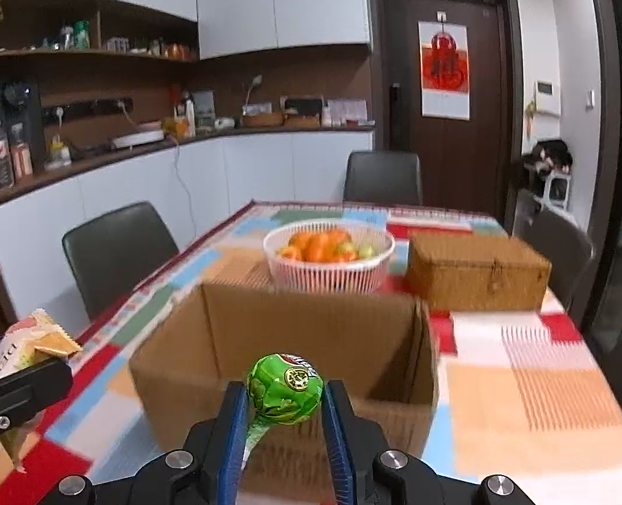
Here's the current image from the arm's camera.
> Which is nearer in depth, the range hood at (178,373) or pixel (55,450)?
I can't answer that: there isn't a range hood in the photo.
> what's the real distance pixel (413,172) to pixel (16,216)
Roughly 66.2 inches.
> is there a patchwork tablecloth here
Yes
